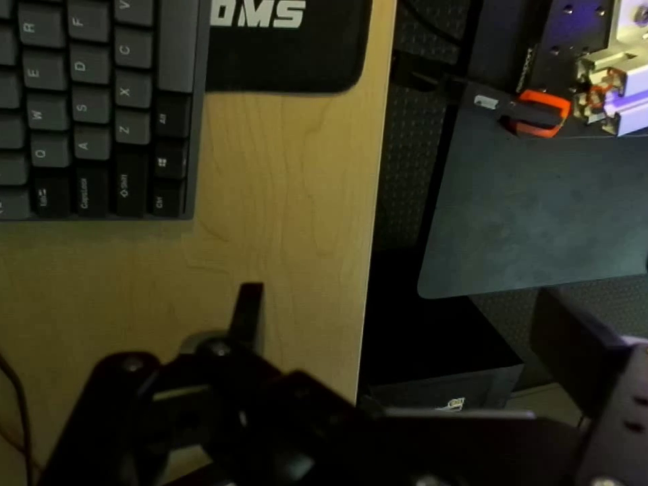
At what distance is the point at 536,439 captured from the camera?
9.1cm

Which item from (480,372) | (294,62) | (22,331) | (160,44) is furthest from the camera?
(480,372)

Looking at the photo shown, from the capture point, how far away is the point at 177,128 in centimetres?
25.2

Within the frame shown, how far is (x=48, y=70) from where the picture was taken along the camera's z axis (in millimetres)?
219

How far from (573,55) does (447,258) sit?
0.592 feet

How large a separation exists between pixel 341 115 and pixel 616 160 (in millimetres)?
275

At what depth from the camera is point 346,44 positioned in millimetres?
277

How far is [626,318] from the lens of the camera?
196.6 cm

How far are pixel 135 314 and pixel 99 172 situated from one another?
0.129 m

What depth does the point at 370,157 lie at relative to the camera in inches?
12.78

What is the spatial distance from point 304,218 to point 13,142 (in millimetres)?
173

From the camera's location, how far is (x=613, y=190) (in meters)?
0.453

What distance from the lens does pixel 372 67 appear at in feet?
0.957

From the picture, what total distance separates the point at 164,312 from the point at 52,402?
0.385 feet

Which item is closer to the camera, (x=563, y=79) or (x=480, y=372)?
(x=563, y=79)

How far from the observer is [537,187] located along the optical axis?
1.387ft

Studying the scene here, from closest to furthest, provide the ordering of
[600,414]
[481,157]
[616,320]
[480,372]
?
1. [600,414]
2. [481,157]
3. [480,372]
4. [616,320]

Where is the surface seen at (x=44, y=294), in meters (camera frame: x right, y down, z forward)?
(-0.182, 0.034, 0.318)

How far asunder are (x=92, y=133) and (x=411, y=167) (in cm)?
104.6

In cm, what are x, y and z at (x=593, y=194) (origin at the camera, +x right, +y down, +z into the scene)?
(24.0, -4.3, 44.8)

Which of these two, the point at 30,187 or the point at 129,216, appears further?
the point at 129,216

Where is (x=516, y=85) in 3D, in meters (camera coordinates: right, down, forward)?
(0.137, -0.113, 0.358)
